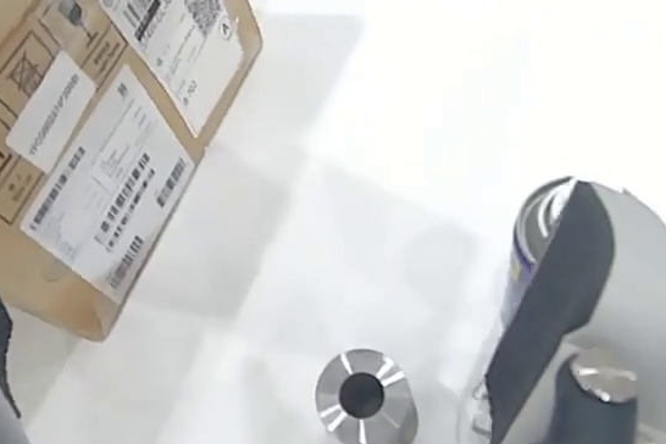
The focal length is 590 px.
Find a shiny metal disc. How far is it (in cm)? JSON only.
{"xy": [362, 392], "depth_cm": 23.8}
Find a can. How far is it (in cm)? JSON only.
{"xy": [531, 231], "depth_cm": 20.6}
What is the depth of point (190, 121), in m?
0.357
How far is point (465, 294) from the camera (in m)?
0.290
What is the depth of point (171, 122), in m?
0.340
